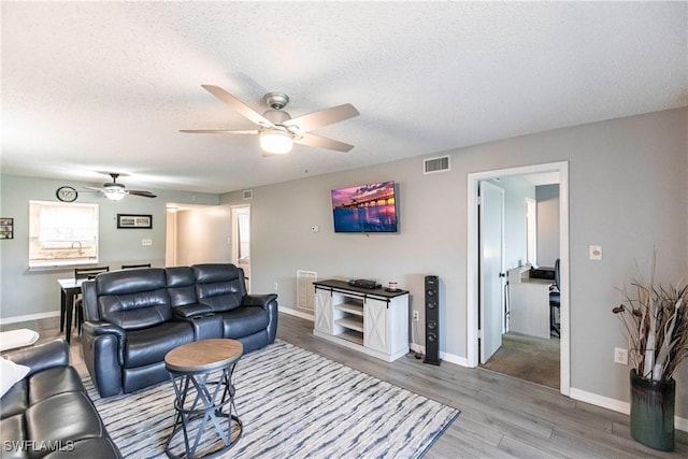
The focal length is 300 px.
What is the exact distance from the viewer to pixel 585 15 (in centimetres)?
136

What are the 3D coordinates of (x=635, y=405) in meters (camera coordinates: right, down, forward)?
(2.06, 1.25, 2.15)

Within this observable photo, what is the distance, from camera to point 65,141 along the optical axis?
3148 millimetres

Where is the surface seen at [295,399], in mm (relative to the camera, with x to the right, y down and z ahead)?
(-431, 1496, 2682)

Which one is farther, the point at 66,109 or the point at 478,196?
the point at 478,196

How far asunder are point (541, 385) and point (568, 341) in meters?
0.55

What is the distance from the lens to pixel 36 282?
5246mm

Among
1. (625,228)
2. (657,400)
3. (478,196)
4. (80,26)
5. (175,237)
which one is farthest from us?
(175,237)

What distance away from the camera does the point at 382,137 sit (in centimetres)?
307

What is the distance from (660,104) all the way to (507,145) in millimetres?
1084

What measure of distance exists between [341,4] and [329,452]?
2.55 m

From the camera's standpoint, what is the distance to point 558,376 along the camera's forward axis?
3109mm

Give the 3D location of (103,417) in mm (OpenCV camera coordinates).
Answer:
(-1890, 1480, 2395)

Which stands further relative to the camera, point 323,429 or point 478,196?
point 478,196

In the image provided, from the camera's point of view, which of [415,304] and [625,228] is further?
[415,304]

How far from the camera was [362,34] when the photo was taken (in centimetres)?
149

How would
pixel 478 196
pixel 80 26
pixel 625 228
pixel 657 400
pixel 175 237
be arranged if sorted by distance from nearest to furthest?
pixel 80 26 → pixel 657 400 → pixel 625 228 → pixel 478 196 → pixel 175 237

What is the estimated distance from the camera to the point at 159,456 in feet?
6.53

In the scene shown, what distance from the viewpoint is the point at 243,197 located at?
260 inches

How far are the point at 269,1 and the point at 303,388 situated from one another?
9.59 ft

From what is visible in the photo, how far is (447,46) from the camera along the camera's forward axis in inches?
62.0

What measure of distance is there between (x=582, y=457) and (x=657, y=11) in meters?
2.54

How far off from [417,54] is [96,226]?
22.1 feet
